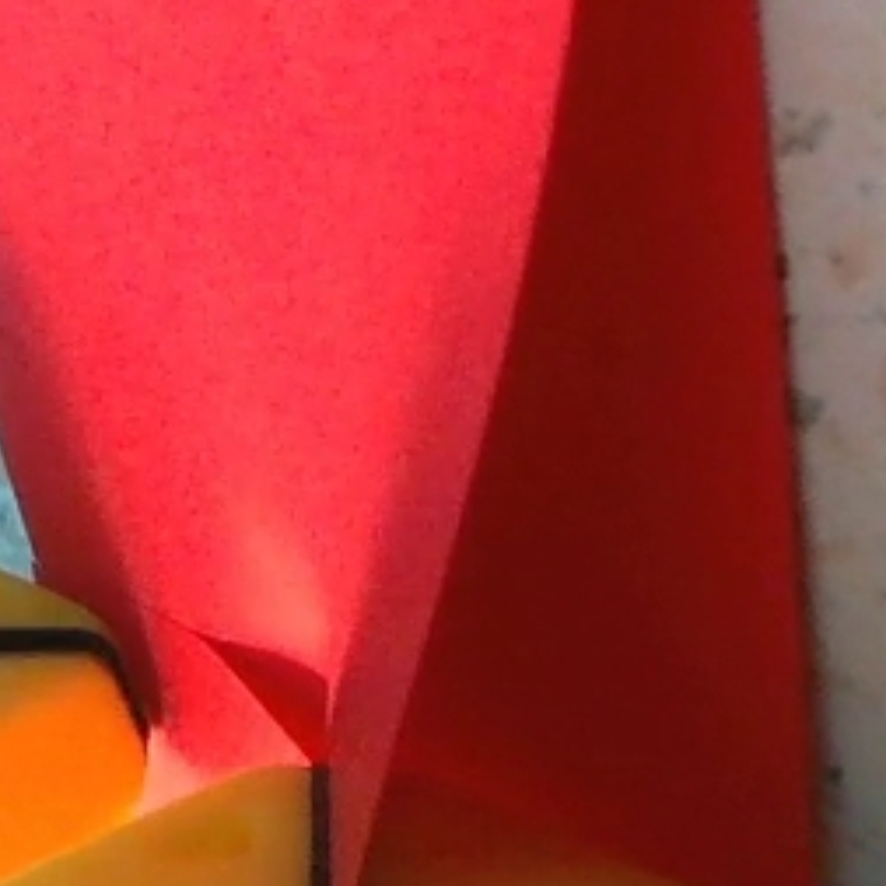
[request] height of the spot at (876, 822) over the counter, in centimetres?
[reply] 0.0 cm.
